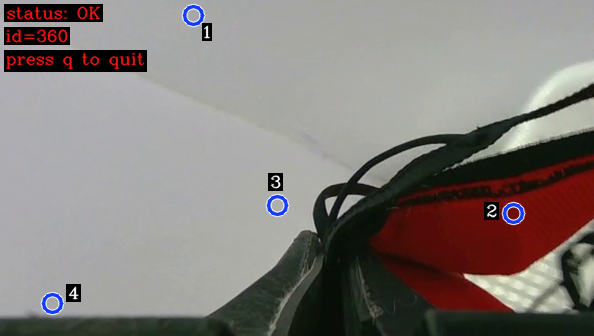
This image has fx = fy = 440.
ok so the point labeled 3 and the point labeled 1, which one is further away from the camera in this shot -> The point labeled 3
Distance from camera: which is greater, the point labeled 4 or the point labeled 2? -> The point labeled 4
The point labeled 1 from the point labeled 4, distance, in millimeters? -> 393 millimeters
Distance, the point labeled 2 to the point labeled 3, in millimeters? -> 594 millimeters
